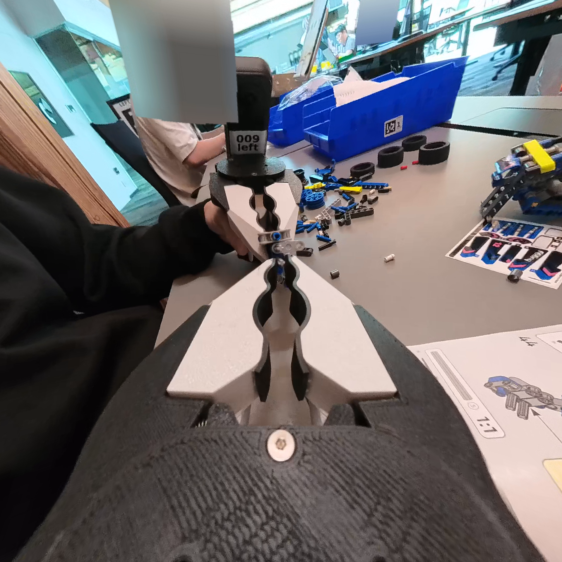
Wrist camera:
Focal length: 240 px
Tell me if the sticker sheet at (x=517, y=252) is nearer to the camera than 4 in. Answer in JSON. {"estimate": false}
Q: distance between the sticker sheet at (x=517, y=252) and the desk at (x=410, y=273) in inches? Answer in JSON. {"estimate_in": 3.5}
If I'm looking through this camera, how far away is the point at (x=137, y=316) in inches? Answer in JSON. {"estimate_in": 12.6}
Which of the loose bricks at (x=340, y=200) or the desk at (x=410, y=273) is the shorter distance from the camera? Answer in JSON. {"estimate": "desk"}
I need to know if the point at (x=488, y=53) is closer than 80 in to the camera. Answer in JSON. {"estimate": false}
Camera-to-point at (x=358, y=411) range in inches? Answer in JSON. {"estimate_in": 2.4}
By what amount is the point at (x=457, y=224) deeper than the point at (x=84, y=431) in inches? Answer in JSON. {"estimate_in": 2.6}
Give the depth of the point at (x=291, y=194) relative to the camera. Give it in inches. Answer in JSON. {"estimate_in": 8.7}
